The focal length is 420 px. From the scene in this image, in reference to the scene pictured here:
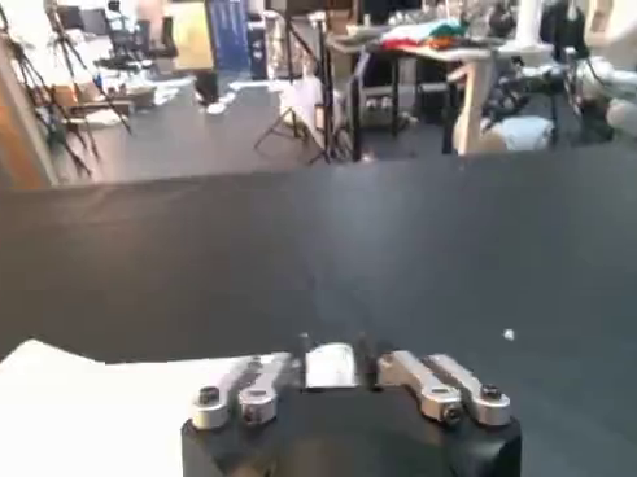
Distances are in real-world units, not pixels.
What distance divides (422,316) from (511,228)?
0.148 meters

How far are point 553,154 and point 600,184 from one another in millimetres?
95

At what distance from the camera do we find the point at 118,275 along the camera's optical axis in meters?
0.342

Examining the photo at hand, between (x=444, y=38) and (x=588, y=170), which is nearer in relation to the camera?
(x=588, y=170)

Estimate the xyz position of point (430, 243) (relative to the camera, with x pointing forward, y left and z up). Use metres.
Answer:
(0.352, -0.092, -0.004)

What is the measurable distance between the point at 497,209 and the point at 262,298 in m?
0.241

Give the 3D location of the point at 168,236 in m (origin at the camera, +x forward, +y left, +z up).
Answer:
(0.396, 0.142, 0.002)

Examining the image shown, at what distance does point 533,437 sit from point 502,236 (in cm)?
19.4

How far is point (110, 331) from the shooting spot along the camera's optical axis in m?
0.280

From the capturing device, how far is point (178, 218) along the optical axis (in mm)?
430

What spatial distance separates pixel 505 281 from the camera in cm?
29.8

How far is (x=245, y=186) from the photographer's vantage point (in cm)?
49.2

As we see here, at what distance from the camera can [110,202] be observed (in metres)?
0.479

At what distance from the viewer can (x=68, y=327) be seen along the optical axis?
0.286 meters

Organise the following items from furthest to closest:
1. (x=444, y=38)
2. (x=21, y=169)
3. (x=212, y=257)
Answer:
(x=444, y=38) > (x=21, y=169) > (x=212, y=257)

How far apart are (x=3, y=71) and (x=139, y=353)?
0.988 metres

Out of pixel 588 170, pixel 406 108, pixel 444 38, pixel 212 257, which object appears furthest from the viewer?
pixel 406 108

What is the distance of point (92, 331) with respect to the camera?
28.2 cm

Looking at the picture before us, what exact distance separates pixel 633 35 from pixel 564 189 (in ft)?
4.511

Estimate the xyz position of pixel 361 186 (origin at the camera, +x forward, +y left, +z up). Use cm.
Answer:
(46.8, -4.7, 5.8)

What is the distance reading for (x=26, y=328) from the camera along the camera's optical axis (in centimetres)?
28.8

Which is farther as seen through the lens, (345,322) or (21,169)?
(21,169)

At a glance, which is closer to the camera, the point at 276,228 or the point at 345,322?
the point at 345,322
